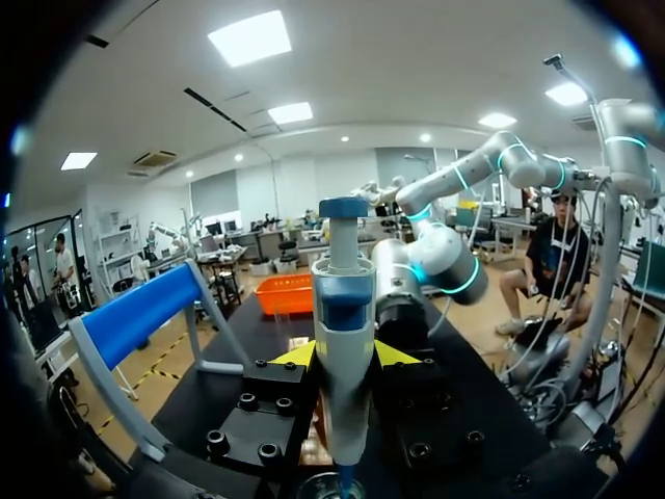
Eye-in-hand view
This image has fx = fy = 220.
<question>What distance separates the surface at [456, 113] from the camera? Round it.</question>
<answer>Looking through the camera, the surface at [456, 113] is about 2.9 m away.</answer>
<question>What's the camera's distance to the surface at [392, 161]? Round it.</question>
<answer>The range from the camera to the surface at [392, 161] is 5.2 m.</answer>
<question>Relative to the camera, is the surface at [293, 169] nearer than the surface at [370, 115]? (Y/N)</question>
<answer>N</answer>
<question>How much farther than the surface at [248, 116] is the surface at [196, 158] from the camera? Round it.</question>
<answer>Depth-wise, the surface at [196, 158] exceeds the surface at [248, 116] by 0.8 m.</answer>
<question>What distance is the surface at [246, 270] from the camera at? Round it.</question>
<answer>The camera is separated from the surface at [246, 270] by 4.4 m.</answer>
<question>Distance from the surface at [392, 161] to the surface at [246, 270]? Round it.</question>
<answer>The actual distance between the surface at [246, 270] and the surface at [392, 161] is close to 4.4 m.</answer>
